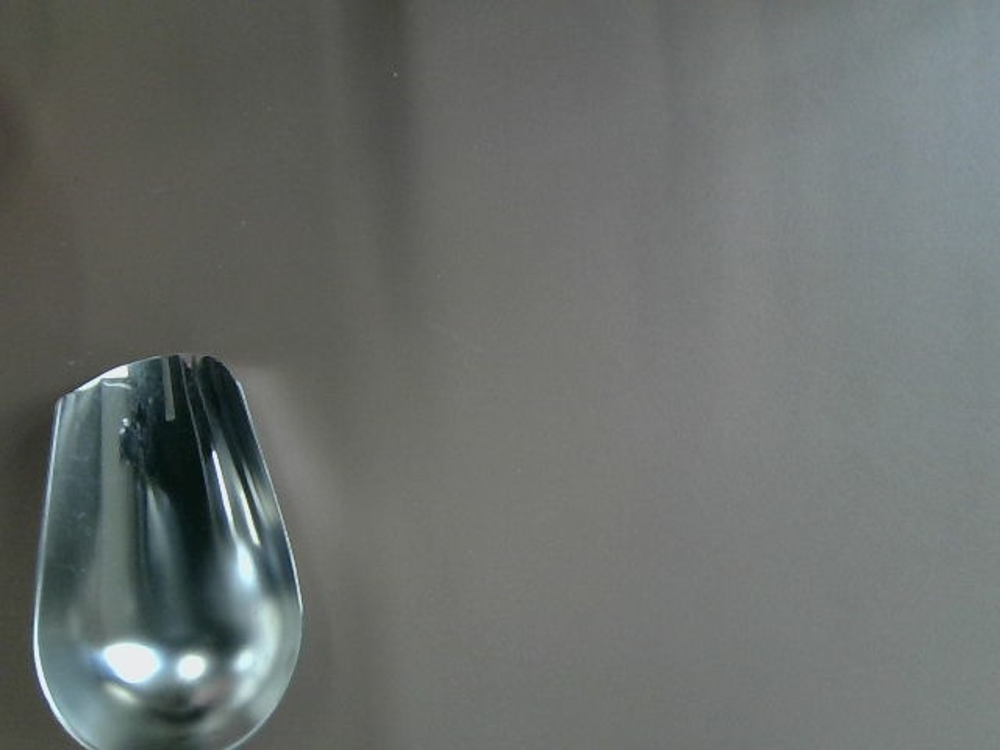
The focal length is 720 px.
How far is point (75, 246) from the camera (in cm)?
28.3
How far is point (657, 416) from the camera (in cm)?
29.7
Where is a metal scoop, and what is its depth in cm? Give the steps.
Location: (167, 605)
Opposite edges: (39, 552), (289, 552)
Apparent size = 289 − 39 = 250 px
Physical size ≈ 8.8 cm
Depth = focal length × physical size ÷ apparent size = 720 × 8.8 ÷ 250 = 25.3 cm
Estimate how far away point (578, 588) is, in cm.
30.2
